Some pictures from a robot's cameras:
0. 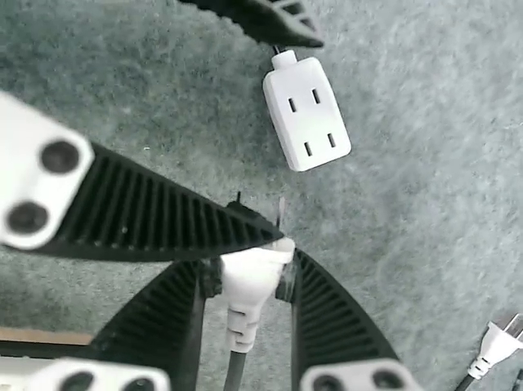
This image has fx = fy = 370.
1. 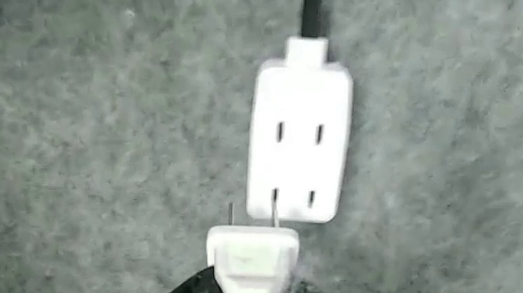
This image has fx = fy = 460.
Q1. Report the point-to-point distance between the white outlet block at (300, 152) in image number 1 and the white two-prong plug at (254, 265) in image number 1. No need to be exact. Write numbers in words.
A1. fifty millimetres

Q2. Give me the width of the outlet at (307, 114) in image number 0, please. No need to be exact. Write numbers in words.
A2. thirty-three millimetres

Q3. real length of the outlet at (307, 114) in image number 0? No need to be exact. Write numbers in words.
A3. sixty-one millimetres

